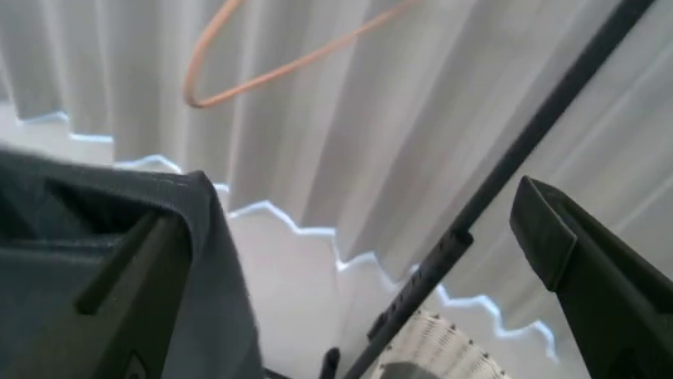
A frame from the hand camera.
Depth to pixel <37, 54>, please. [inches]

about 48.6 inches

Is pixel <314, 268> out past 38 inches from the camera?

yes

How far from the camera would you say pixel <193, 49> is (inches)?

about 42.3 inches

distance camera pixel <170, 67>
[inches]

about 45.8 inches

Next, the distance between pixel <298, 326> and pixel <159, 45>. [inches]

about 34.3 inches

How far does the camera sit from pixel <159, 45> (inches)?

about 44.3 inches

